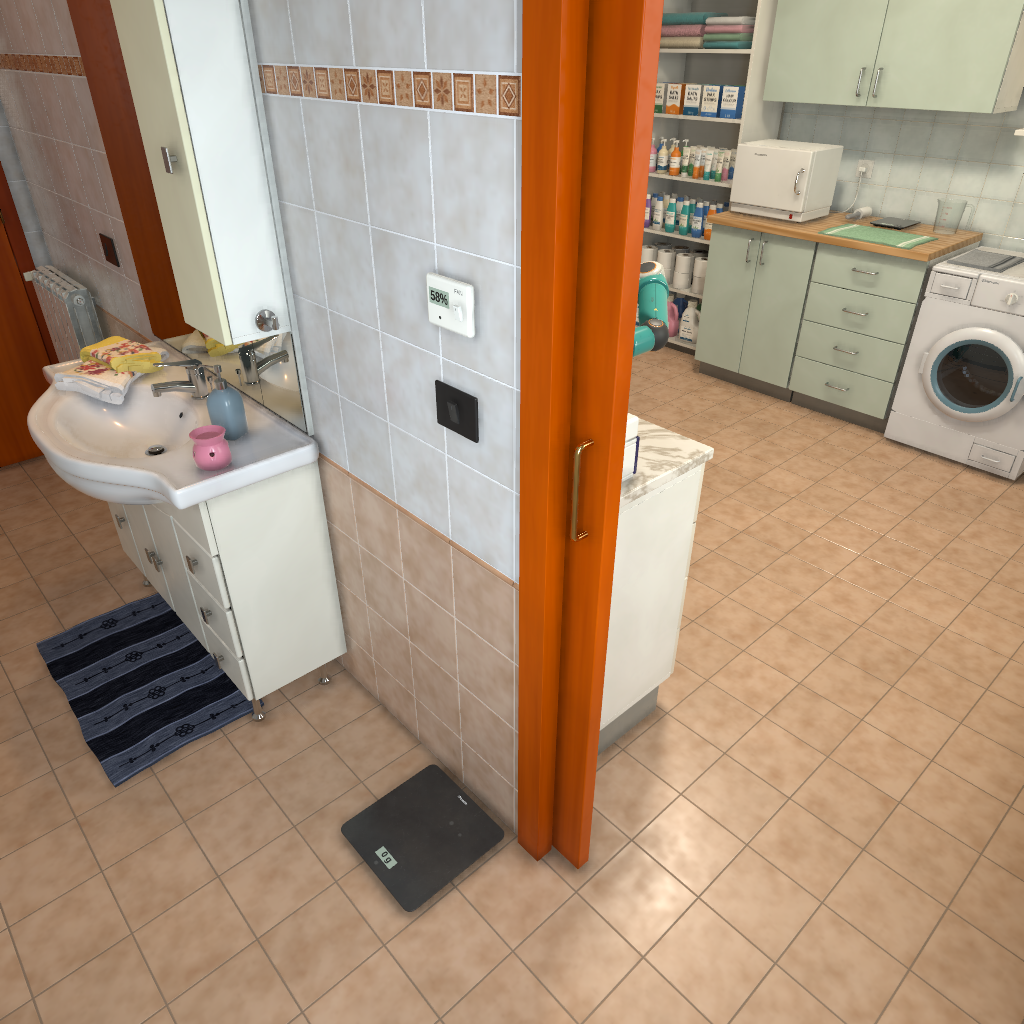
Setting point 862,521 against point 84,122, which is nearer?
point 84,122

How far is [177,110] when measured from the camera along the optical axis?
4.718ft

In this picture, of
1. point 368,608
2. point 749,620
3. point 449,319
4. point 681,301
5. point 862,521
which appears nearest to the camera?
point 449,319

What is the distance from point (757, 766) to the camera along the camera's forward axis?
2067mm

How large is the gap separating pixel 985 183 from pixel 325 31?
347.5 cm

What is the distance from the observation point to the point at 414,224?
4.287 feet

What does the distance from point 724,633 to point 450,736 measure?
1051mm

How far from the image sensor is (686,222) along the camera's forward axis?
14.531 feet

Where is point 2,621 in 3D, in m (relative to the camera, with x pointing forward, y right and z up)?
(2.584, -1.742, -0.374)

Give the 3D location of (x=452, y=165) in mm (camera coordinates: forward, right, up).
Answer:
(1181, -93, 541)

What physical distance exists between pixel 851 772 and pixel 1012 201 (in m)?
2.940

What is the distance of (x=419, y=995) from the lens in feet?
5.158

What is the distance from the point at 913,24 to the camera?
10.785 feet

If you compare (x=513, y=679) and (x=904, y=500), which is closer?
(x=513, y=679)

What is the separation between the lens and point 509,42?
1.011 m

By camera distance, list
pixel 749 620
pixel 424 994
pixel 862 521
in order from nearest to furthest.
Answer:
1. pixel 424 994
2. pixel 749 620
3. pixel 862 521

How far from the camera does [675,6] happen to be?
13.733ft

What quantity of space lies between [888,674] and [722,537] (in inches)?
33.06

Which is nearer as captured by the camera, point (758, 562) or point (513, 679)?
point (513, 679)

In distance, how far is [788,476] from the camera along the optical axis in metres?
3.441

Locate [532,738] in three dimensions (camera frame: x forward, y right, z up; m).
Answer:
(1.626, 0.044, -0.487)

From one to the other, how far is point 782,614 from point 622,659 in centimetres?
91.4

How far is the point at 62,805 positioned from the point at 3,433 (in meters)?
2.195
